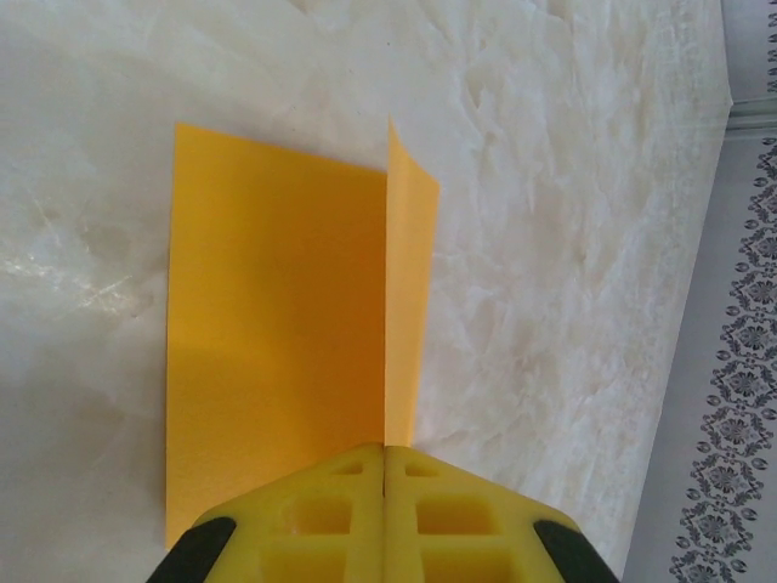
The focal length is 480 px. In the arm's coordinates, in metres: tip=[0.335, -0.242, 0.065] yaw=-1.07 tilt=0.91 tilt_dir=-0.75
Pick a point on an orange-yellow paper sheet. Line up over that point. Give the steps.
Orange-yellow paper sheet: at (282, 324)
Where the gripper would land: (239, 402)
Error right in the image: about 0.015 m
Error up in the image: about 0.018 m
Image right, in the arm's axes = (cos(yaw), sin(yaw)) = (cos(-1.07), sin(-1.07)) = (0.480, -0.877)
Image up, in the arm's axes = (-sin(yaw), cos(yaw)) = (0.877, 0.480)
Move = error right * image right + error up * image up = 0.015 * (0.480, -0.877) + 0.018 * (0.877, 0.480) = (0.023, -0.005) m
New position = tip + move = (0.335, -0.242) + (0.023, -0.005) = (0.358, -0.247) m
Length of the move = sqrt(0.023^2 + (-0.005)^2) = 0.024 m
Lined up before moving (within 0.02 m)? 0.024 >= 0.02, so no
